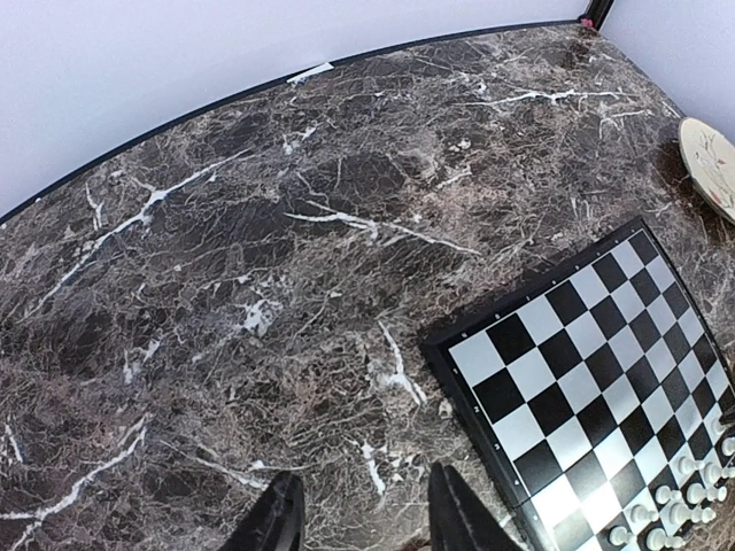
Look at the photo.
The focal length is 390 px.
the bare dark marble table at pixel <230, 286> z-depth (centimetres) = 30.9
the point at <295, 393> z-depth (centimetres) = 27.8
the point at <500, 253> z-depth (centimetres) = 33.0
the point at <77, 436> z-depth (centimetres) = 25.0
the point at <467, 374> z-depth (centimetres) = 27.1
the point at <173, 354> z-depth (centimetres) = 28.4
